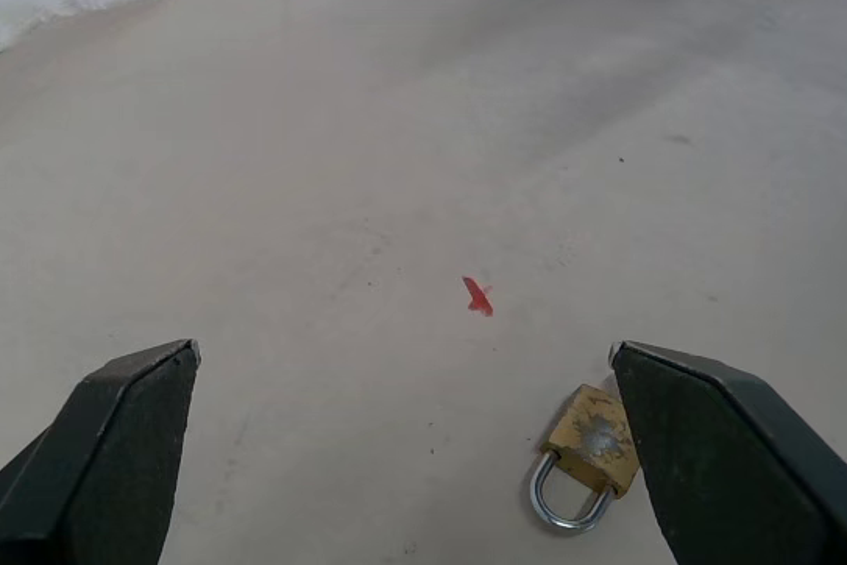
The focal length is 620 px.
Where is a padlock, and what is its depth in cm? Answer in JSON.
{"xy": [590, 442], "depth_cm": 15.7}
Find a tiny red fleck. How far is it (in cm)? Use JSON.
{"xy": [478, 297], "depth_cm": 19.5}
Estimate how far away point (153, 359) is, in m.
0.09
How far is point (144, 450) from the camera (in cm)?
7.8
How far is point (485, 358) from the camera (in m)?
0.18
